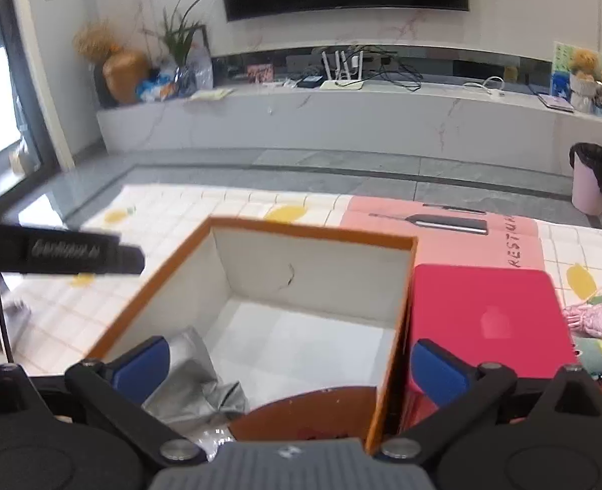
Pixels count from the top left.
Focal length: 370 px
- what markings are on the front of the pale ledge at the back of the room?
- it has thin, marble-like veins running across it.
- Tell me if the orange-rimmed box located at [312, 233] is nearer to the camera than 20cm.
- no
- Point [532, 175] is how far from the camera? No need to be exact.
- I'd estimate 142cm.
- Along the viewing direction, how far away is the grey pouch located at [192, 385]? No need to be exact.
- Roughly 30cm from the viewpoint.
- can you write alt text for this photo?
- a gripper with blue pads reaches over an open box on a cloth, with a long white ledge in the background.
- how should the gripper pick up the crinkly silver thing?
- gently, pinching a loose fold
